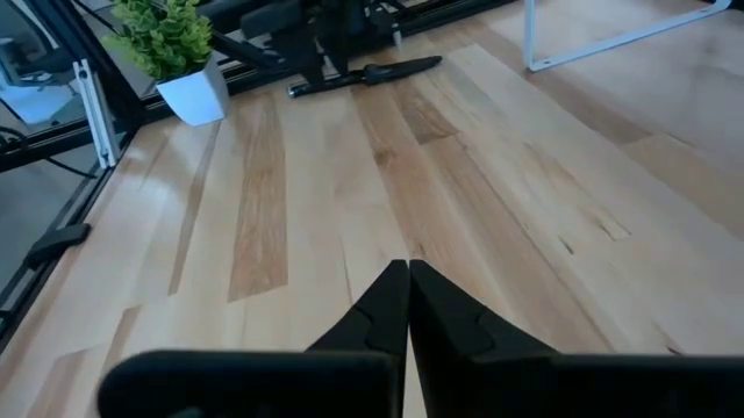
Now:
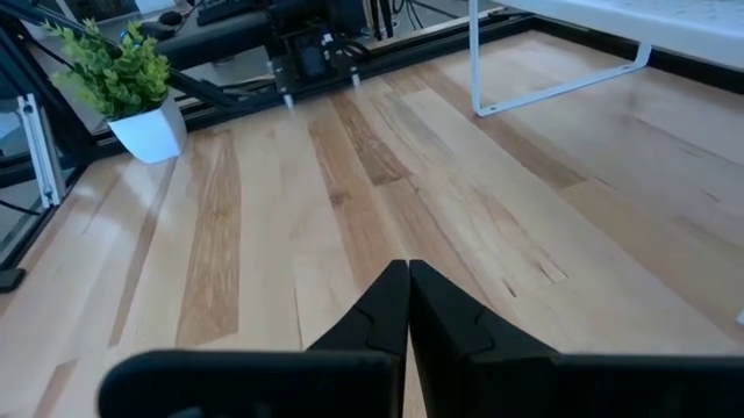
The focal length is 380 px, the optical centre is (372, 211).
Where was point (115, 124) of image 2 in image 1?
[163, 87]
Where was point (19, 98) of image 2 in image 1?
[74, 63]
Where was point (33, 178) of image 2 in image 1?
[90, 141]
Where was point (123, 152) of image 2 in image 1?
[171, 115]
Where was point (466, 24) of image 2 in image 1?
out of view
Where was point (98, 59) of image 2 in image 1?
[144, 21]
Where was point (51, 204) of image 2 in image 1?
[108, 166]
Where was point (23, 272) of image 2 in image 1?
[89, 226]
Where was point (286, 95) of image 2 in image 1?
[325, 56]
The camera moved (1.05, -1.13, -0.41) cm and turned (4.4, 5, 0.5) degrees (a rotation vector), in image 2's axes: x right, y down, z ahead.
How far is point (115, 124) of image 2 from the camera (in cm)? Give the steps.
Match in image 1: (163, 87)
Lens distortion: small
Without the rotation = (163, 87) rotated by (-4.4, -5, -0.5) degrees = (122, 115)
Shift in y = 115 - 124 = -9 px, too small to triangulate
Estimated depth ≈ 45.6 cm
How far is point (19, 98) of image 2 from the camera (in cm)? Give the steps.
Match in image 1: (74, 63)
Lens distortion: small
Without the rotation = (74, 63) rotated by (-4.4, -5, -0.5) degrees = (25, 89)
Shift in y = 89 - 98 = -9 px, too small to triangulate
Estimated depth ≈ 48.3 cm
